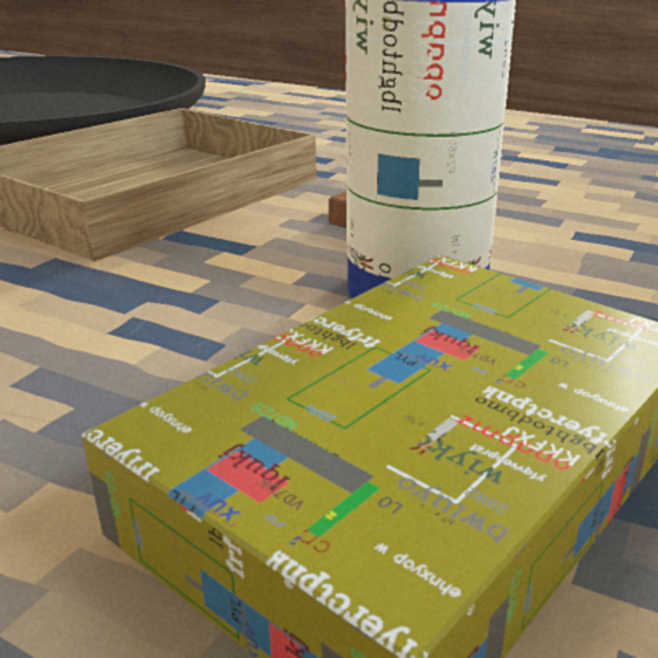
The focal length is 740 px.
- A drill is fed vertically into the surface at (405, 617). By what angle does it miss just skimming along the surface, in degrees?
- 90 degrees.
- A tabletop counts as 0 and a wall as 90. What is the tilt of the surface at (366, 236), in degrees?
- 90 degrees.
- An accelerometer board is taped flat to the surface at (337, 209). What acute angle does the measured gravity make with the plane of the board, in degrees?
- 1 degree.
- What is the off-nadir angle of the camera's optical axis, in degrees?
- 62 degrees.
